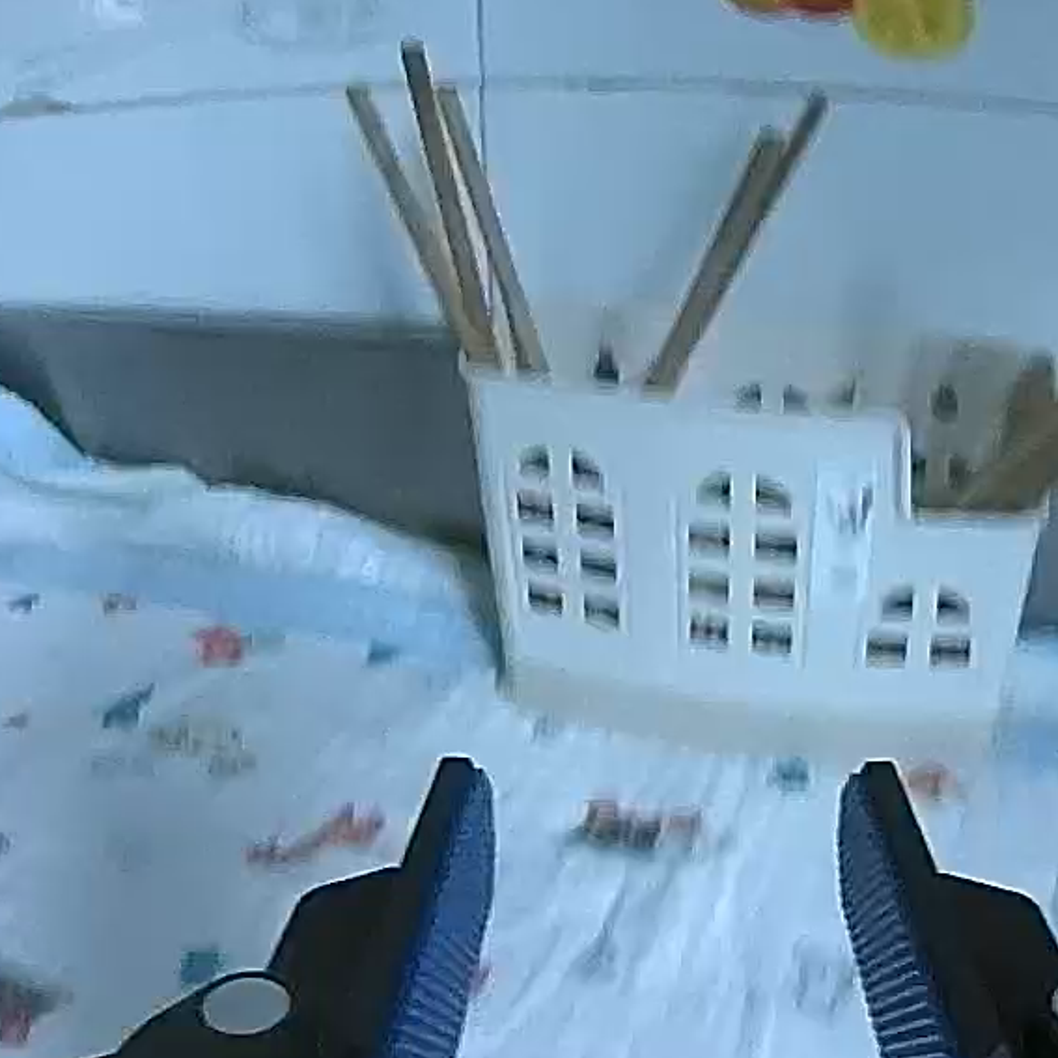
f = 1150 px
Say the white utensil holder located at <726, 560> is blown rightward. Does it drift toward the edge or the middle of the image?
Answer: the edge
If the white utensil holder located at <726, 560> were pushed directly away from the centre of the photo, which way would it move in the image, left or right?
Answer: right
